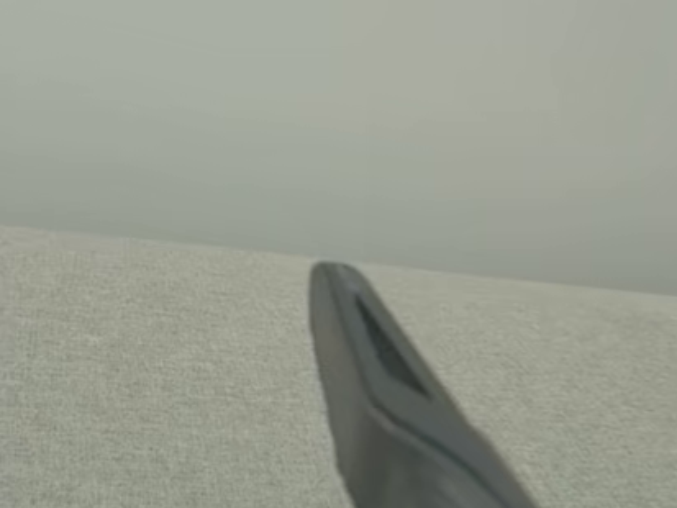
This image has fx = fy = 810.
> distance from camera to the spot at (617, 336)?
0.514 metres
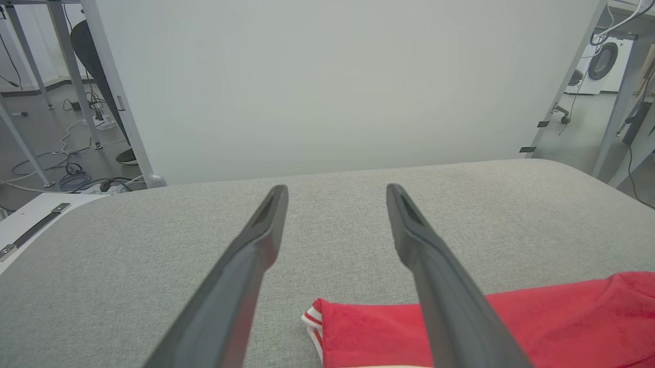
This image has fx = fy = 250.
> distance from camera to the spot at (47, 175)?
1.095 metres
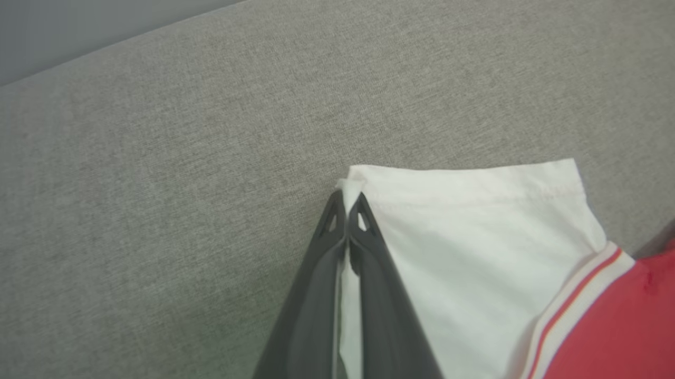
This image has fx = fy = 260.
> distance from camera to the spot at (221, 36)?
0.148 metres
